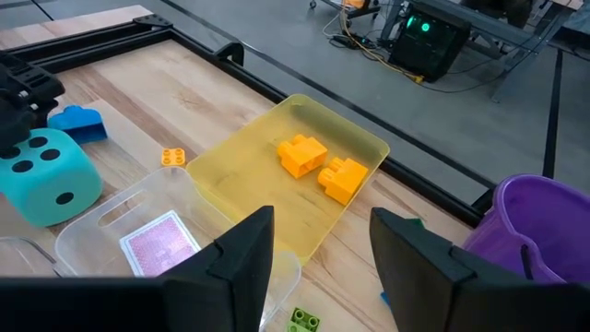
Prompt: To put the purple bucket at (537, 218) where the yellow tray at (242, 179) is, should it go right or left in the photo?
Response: left

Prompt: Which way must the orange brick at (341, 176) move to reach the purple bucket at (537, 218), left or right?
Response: right

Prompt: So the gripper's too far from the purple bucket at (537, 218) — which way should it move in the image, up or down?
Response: down

